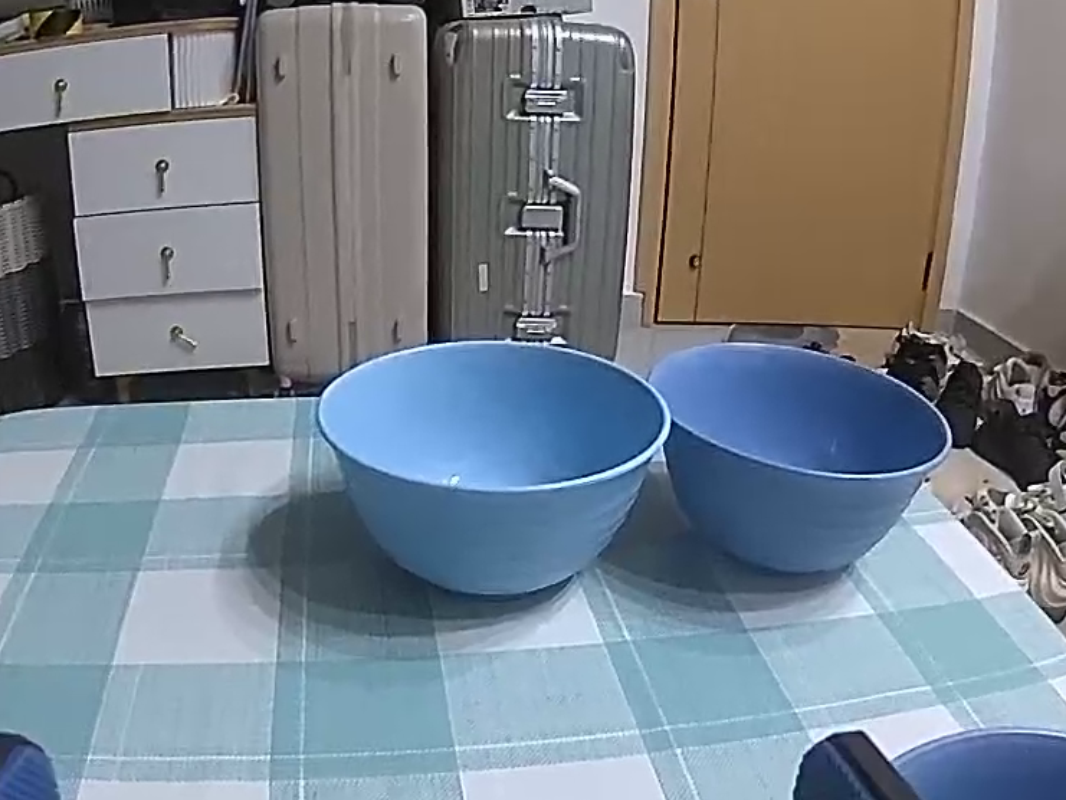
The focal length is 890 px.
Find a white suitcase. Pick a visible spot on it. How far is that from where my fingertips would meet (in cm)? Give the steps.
Where the fingertips would meet: at (424, 710), depth ≈ 13.1 cm
White suitcase: at (343, 74), depth ≈ 136.8 cm
Forward = object depth − fingertip depth = 136.8 − 13.1 = 123.7 cm
Right of the fingertips ≈ -13.9 cm
Down from the fingertips ≈ -71.3 cm
Total distance = √(forward² + right² + down²) = √(123.7² + (-13.9)² + (-71.3)²) = 143.5 cm
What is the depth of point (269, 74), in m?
1.364
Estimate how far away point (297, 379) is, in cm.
164.1
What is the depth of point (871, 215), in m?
2.079
